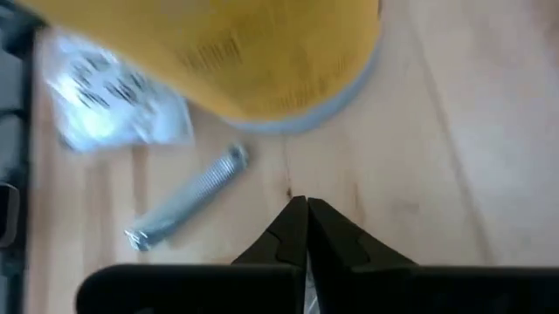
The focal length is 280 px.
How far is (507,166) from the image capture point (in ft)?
0.368

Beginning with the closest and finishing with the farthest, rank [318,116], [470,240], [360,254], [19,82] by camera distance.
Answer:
[360,254], [470,240], [318,116], [19,82]

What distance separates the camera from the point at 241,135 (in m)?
0.157

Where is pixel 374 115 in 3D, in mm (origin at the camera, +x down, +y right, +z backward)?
(-20, 45, -134)

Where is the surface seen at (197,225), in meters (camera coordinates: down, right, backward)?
(0.037, -0.045, -0.156)

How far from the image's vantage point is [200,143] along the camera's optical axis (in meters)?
0.165

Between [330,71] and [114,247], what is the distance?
162 millimetres

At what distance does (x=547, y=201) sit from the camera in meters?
0.106

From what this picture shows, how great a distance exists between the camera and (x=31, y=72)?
239 millimetres

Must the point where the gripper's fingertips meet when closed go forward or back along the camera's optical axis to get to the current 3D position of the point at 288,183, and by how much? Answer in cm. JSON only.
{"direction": "forward", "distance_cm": 3.3}

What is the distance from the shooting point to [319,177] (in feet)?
0.452

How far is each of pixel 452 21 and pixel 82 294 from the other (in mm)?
162

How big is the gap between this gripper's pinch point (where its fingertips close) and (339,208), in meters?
0.029

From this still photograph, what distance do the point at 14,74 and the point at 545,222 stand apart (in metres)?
0.372

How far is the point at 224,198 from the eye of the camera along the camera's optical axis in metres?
0.153

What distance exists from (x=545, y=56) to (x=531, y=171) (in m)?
0.048

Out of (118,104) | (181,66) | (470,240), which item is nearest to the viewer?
(181,66)

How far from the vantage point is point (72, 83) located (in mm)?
165

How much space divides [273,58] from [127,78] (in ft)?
0.347

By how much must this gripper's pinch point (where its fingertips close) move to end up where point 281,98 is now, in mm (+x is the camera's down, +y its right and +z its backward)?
(-43, -10, -11)

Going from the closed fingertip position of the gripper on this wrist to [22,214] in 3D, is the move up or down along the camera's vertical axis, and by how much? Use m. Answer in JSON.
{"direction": "down", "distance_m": 0.021}

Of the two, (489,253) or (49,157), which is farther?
(49,157)

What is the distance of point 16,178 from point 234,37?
0.751ft

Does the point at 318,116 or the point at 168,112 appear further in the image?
the point at 168,112

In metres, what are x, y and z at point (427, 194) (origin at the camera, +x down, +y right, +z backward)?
(0.016, 0.063, -0.120)

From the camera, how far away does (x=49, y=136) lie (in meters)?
0.215

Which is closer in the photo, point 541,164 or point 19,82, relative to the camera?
point 541,164
